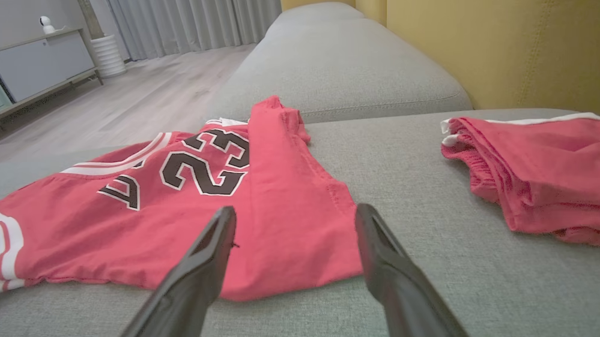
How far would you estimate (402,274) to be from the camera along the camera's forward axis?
0.075m

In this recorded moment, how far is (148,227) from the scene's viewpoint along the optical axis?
238 millimetres

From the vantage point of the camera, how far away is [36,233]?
248mm

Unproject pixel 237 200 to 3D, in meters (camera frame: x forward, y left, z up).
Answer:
(0.256, 0.055, -0.028)

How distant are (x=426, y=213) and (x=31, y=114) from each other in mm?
3026

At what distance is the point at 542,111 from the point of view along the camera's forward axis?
403 mm

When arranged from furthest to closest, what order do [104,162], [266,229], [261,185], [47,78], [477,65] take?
1. [47,78]
2. [477,65]
3. [104,162]
4. [261,185]
5. [266,229]

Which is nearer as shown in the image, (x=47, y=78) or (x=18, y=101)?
(x=18, y=101)

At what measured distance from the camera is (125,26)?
3529 mm

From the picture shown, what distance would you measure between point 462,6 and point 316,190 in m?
0.632

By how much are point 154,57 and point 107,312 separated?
4145 millimetres

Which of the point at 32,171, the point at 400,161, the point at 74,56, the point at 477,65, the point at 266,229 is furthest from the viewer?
the point at 74,56

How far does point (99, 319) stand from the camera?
0.581ft

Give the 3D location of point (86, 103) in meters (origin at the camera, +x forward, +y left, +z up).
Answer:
(2.227, 1.634, 0.501)

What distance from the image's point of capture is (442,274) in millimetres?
180

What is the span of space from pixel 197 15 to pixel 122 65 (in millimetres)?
1025

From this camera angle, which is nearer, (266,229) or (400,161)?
(266,229)

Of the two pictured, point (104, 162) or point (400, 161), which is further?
point (104, 162)

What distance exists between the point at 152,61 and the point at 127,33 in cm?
53.9

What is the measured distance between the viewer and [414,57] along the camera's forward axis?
0.726 meters

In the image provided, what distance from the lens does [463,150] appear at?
0.271 meters

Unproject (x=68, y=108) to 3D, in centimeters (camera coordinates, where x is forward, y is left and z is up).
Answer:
(217.9, 175.1, 45.4)

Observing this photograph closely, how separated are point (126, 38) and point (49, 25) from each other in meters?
1.275
